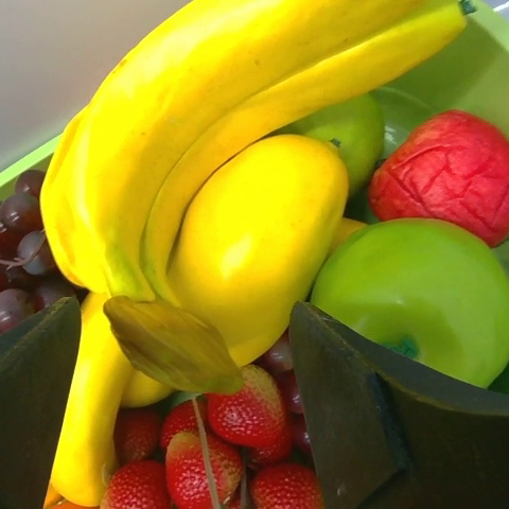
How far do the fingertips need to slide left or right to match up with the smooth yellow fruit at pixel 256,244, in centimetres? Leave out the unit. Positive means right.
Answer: +2.8
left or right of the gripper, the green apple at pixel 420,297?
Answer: right
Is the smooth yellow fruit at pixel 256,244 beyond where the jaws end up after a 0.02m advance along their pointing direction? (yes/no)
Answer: yes
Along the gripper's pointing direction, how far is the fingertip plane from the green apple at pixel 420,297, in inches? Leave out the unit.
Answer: 0.3
